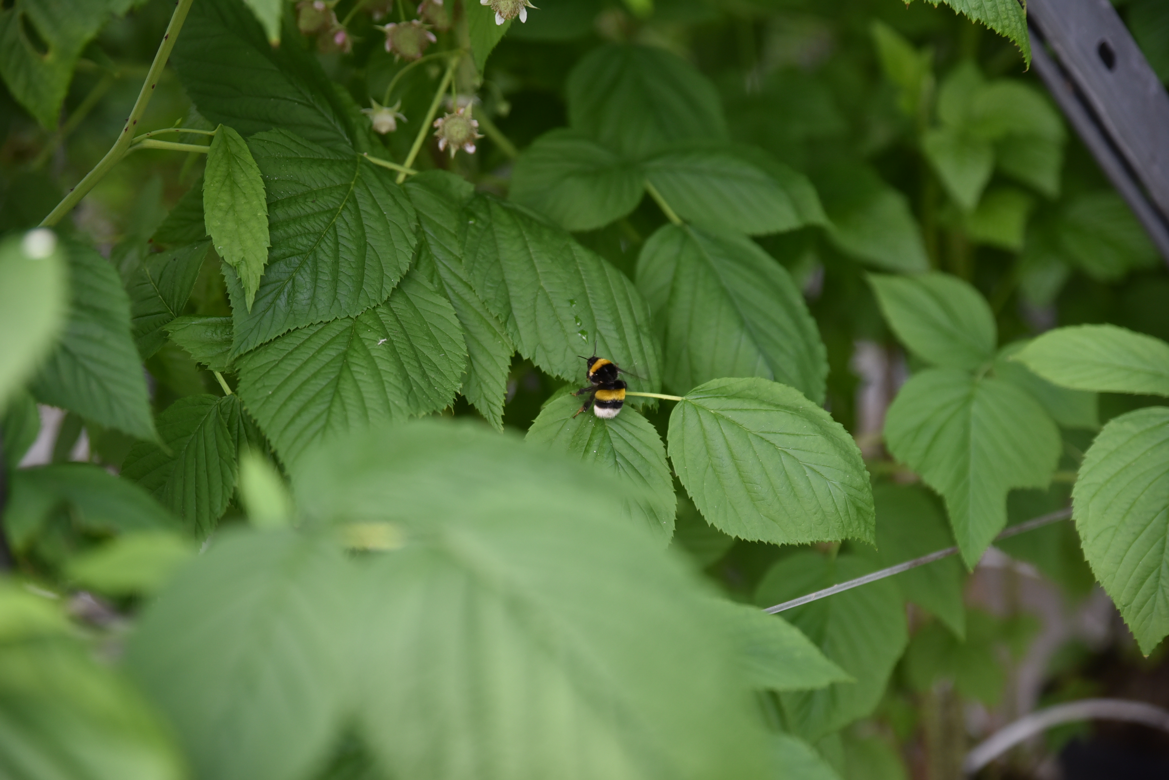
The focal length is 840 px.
the green stem at (428,118) span across:
2 millimetres
the green stem at (428,118) camera distance:
261 millimetres
est. distance the large green leaf at (459,289) to the green stem at (428,118):
62 millimetres
approx. length of the large green leaf at (459,289):
74 millimetres
